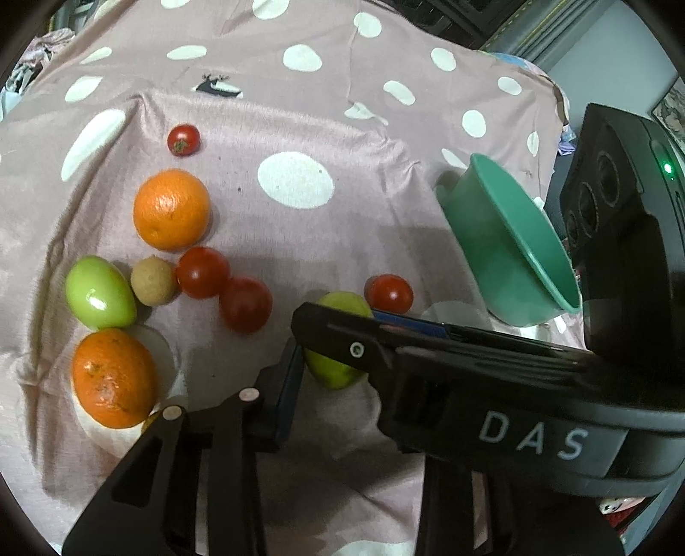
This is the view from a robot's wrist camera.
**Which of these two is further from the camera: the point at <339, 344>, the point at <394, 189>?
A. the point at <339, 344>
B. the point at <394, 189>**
B

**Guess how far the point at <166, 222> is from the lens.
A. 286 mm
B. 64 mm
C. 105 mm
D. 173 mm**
C

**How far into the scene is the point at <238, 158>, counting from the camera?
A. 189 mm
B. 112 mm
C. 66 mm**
A

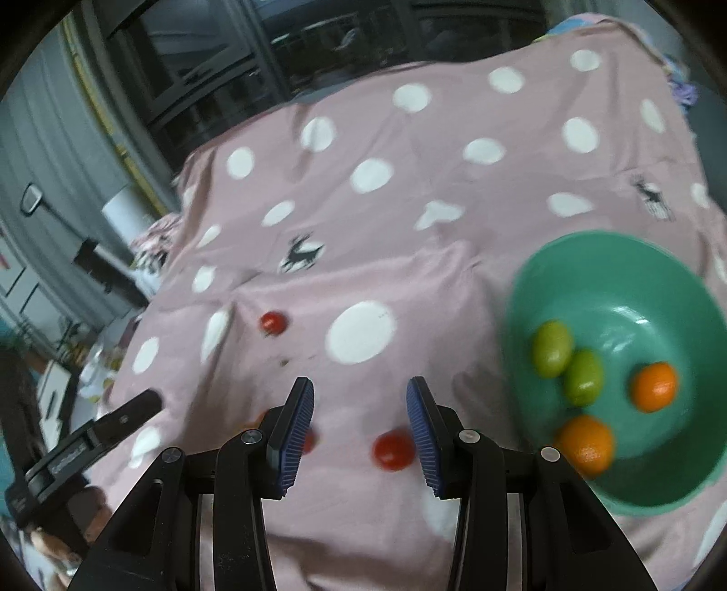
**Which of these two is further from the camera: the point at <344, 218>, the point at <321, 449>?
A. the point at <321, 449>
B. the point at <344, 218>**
B

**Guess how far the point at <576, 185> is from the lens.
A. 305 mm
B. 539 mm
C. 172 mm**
A

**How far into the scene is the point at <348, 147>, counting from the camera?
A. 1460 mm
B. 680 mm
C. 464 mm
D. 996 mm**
C

